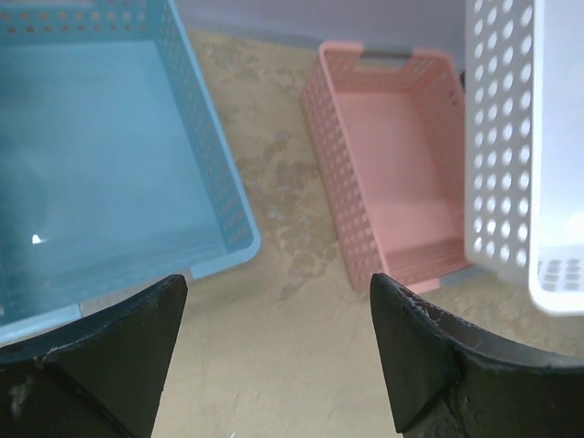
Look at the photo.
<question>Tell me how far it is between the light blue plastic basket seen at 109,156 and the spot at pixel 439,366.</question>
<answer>Around 37 centimeters.</answer>
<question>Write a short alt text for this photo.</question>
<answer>Blue, pink and white plastic baskets viewed from above a dark two-fingered gripper.</answer>
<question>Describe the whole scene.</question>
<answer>A blue plastic basket sits on the left and a narrower pink one sits to the right of it on a beige, mottled surface. Part of a white basket with rows of holes comes in at the upper right, in front of the pink one. Two dark gripper fingers reach in from the bottom corners.</answer>
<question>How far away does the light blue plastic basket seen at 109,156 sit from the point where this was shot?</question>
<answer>Somewhere near 36 centimeters.</answer>
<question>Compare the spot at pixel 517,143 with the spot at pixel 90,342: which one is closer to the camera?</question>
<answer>Pretty sure it's the spot at pixel 90,342.</answer>
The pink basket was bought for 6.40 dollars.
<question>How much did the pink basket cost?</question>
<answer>The pink basket cost 6.40 dollars.</answer>
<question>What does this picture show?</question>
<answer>It shows three empty-looking plastic baskets, one blue, one pink and one white, seen from above with two dark gripper fingers in the foreground.</answer>
